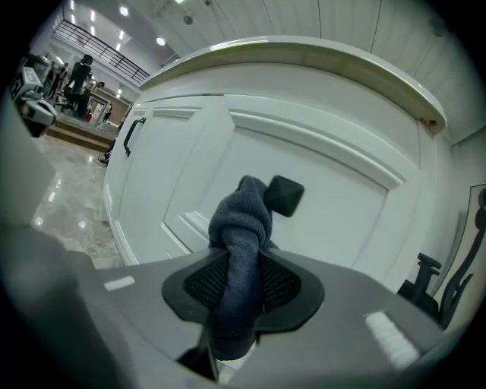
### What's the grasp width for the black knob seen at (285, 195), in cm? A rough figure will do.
3 centimetres.

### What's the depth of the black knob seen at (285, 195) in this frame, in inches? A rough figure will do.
3 inches.

